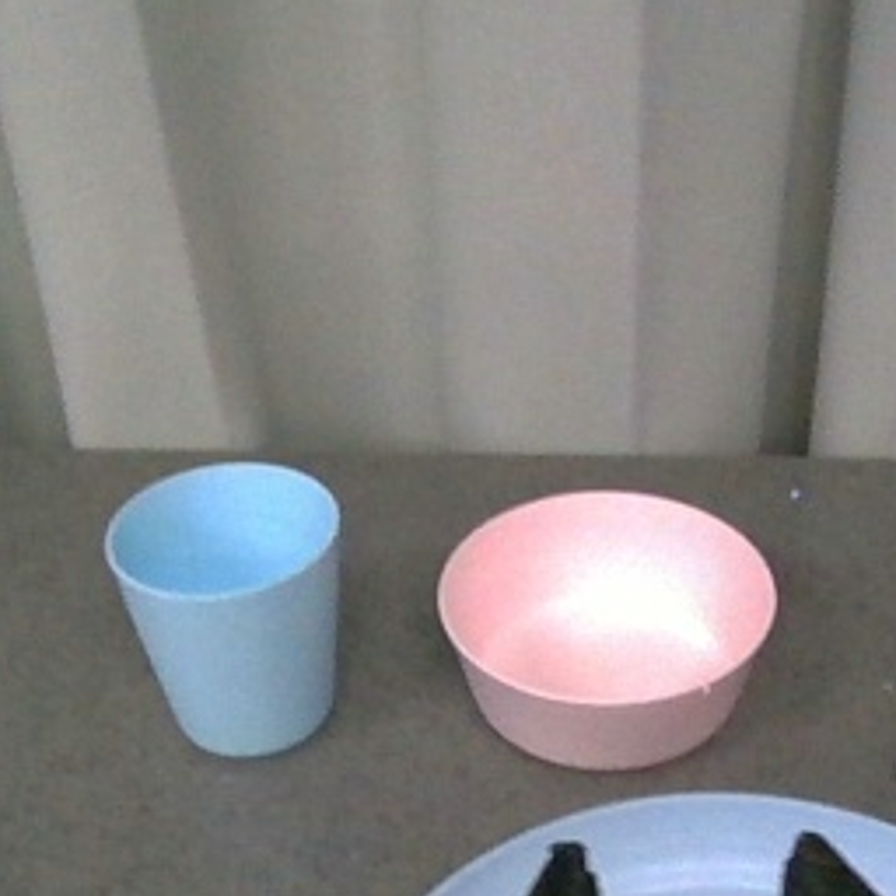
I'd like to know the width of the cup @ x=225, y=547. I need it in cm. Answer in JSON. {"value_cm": 6.4}
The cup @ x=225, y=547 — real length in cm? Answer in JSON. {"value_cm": 10.1}
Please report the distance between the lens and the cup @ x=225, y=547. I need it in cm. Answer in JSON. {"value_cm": 49.4}
